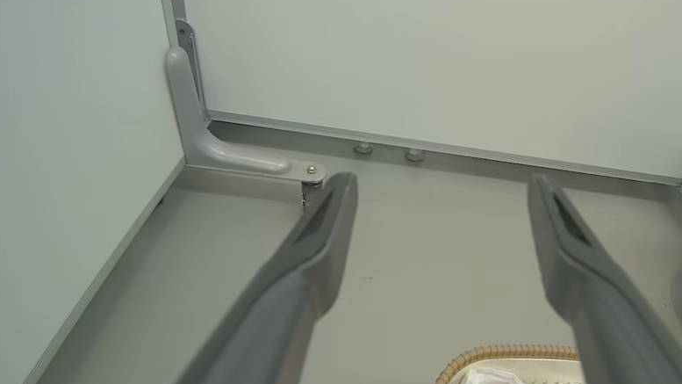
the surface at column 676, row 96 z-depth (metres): 0.638
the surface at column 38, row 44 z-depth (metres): 0.394
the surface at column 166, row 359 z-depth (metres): 0.481
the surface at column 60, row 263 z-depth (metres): 0.457
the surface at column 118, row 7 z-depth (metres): 0.488
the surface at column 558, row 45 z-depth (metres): 0.624
